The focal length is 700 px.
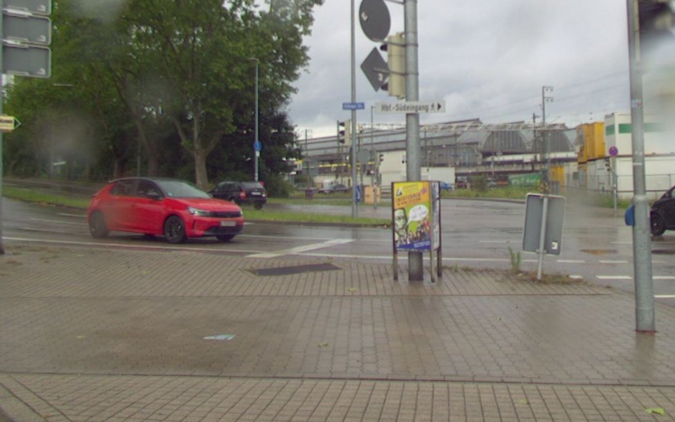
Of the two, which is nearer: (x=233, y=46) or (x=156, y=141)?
(x=233, y=46)

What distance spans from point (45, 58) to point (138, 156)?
5077cm

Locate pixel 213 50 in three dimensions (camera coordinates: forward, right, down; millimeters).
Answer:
(50707, -8889, -11319)

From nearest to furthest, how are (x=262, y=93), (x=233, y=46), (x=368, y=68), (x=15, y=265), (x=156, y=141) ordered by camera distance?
(x=368, y=68)
(x=15, y=265)
(x=233, y=46)
(x=262, y=93)
(x=156, y=141)

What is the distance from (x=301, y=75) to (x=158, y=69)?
9.86 meters

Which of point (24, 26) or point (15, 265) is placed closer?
point (15, 265)

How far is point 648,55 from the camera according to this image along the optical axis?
5.97 meters

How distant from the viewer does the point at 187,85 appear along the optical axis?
4988 centimetres

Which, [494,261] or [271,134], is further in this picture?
[271,134]

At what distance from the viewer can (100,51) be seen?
46.7 m

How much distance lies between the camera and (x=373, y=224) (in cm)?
2097

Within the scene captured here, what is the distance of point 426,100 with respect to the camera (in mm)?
8856

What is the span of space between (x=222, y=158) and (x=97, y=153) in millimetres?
28511

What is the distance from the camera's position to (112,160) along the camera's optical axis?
77.0 meters

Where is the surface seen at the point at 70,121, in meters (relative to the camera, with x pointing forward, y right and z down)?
(69.40, -25.63, -8.47)

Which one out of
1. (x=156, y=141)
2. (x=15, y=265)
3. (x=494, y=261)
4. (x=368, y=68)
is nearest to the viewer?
(x=368, y=68)

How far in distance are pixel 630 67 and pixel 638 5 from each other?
59 cm

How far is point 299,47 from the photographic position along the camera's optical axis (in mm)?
47864

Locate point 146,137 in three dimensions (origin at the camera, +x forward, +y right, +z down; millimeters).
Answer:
(56580, -15025, -5724)

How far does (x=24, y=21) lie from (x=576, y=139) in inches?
1876

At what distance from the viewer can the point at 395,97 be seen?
900 cm

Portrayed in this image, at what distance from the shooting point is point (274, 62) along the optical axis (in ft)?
162

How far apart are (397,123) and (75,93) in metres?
32.6
